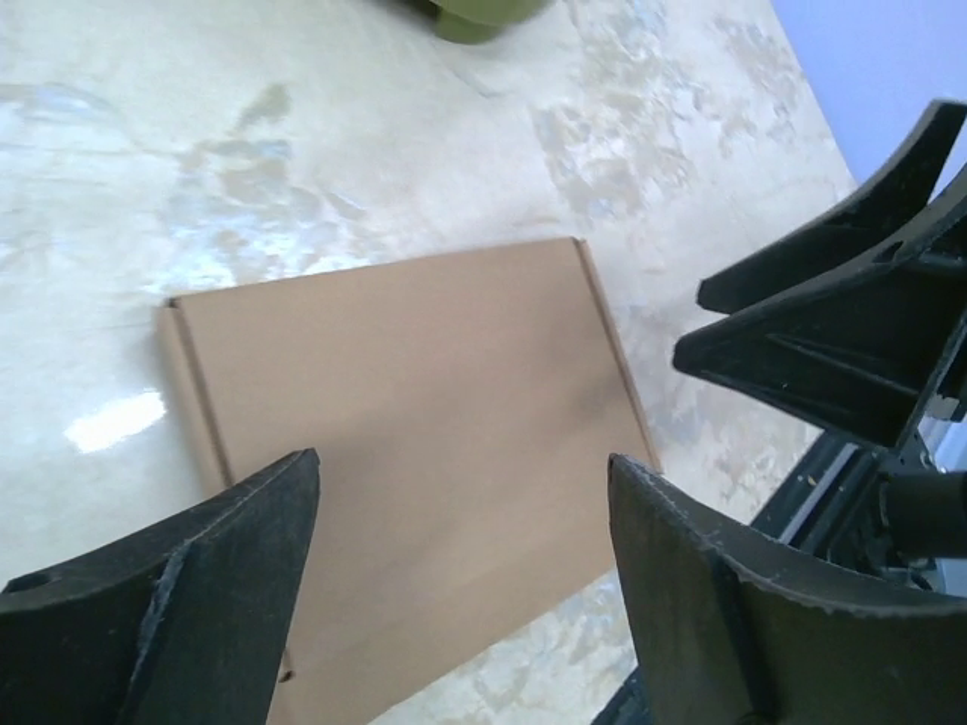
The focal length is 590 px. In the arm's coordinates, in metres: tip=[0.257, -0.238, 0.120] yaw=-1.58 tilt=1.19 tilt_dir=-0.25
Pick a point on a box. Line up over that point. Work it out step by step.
Box: at (458, 388)
Spot straight below the gripper: (355, 487)
Offset right in the picture: about 0.043 m
Offset up in the picture: about 0.042 m
Picture right, in the arm's axes = (cos(yaw), sin(yaw)) = (cos(-1.58), sin(-1.58)) = (-0.009, -1.000)
Picture up, in the arm's axes = (-sin(yaw), cos(yaw)) = (1.000, -0.009)
Move = offset right * picture right + offset up * picture up = 0.043 * (-0.009, -1.000) + 0.042 * (1.000, -0.009) = (0.042, -0.043) m
Target = tip + move = (0.257, -0.238) + (0.042, -0.043) = (0.299, -0.281) m
Length of the move = sqrt(0.042^2 + (-0.043)^2) = 0.060 m
Lined up to begin with (within 0.02 m)? 0.060 >= 0.02, so no
